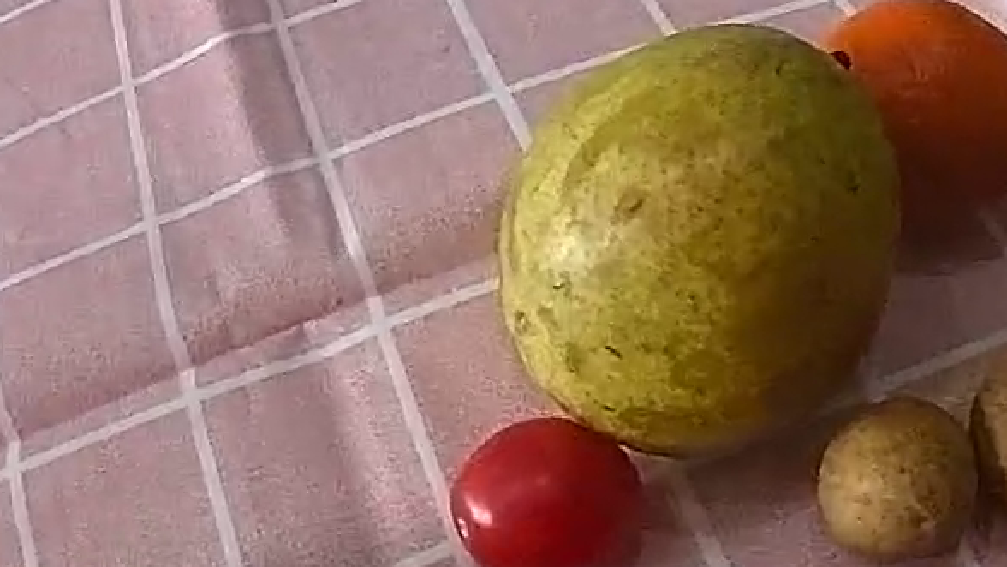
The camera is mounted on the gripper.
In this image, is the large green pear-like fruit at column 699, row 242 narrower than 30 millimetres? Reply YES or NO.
NO.
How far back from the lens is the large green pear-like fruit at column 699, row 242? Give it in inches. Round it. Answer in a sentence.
The depth of the large green pear-like fruit at column 699, row 242 is 7 inches.
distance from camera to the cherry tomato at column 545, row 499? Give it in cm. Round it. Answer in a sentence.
The cherry tomato at column 545, row 499 has a depth from the camera of 19 centimetres.
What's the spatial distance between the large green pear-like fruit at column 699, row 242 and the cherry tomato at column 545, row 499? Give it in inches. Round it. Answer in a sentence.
The cherry tomato at column 545, row 499 lies at a distance from the large green pear-like fruit at column 699, row 242 of about 2 inches.
